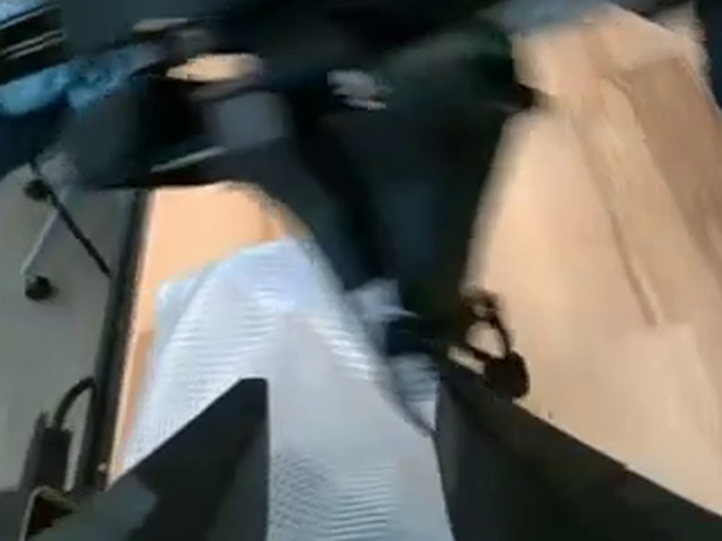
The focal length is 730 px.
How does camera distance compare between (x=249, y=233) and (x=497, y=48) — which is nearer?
(x=497, y=48)

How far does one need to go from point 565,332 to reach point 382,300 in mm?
176

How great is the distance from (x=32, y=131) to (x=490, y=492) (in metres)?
1.565

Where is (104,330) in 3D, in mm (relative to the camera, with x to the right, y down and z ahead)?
(-148, 35, 412)

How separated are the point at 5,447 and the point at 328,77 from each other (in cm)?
169.9

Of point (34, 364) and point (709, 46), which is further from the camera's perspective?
point (34, 364)

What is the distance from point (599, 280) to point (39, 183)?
2.050 metres

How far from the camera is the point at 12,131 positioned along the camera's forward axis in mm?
1444

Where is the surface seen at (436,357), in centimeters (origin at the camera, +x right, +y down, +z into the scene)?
(1.7, 2.1, 17.6)

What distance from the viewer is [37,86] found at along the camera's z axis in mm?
1269

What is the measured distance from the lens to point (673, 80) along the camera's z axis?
38.4 cm

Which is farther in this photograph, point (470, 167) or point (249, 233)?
point (249, 233)

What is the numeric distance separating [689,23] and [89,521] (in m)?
0.419

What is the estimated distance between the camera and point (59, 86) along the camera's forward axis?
1.254 m

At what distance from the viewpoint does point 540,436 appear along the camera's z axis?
0.086 m

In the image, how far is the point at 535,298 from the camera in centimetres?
33.9

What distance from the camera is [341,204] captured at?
17.1 centimetres

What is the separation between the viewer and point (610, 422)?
29.8 centimetres

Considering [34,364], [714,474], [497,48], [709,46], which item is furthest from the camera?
[34,364]

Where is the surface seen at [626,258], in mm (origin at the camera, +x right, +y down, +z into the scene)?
(116, -5, 337)

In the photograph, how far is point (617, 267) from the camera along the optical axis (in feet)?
1.101

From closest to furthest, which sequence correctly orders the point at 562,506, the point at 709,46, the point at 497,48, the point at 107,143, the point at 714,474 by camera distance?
the point at 562,506, the point at 497,48, the point at 107,143, the point at 714,474, the point at 709,46

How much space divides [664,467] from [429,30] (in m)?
0.202
